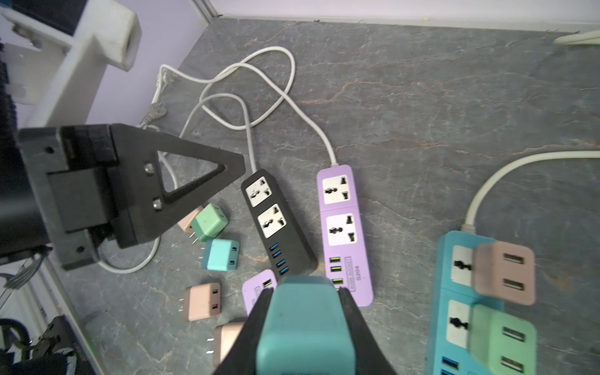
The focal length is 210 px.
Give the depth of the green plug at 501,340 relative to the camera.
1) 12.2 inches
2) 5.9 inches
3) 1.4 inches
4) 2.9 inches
2

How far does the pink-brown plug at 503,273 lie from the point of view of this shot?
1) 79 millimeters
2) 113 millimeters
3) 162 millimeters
3

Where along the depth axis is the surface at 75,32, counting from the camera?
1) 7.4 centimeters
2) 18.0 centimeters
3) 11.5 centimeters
3

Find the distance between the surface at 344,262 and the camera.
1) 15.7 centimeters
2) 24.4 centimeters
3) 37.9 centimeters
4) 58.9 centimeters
2

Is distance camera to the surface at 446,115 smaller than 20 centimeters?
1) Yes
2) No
2

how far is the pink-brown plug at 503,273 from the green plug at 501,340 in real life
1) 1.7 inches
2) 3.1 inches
1

